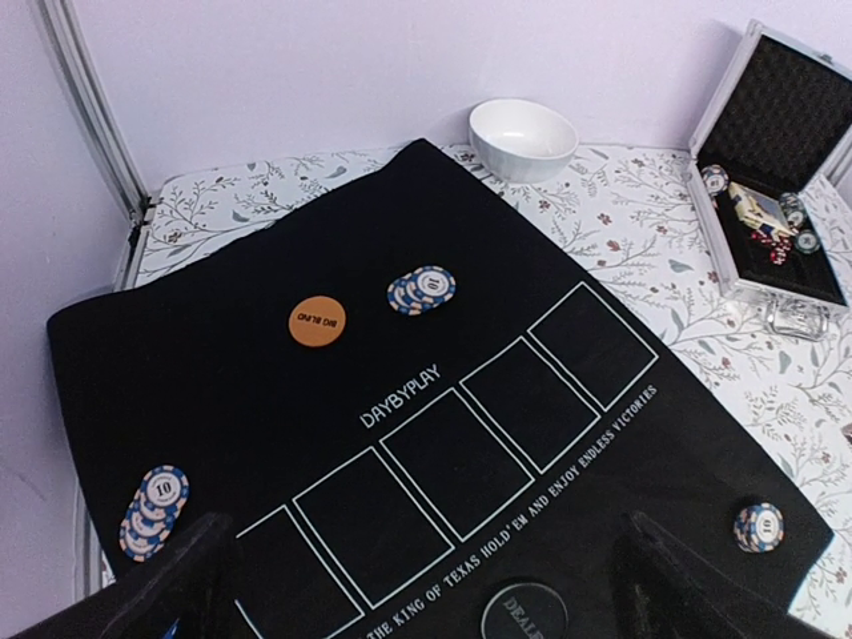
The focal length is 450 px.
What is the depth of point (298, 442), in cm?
31.8
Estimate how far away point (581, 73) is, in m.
0.455
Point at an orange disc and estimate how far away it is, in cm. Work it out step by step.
Pixel: (317, 318)
Opposite edges: (289, 321), (345, 321)
Size in pixels = 345 - 289 = 56 px
Physical size ≈ 4.8 cm
Distance from the camera = focal length · physical size / size in pixels = 450 · 4.8 / 56 = 38.6 cm
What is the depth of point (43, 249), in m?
0.315
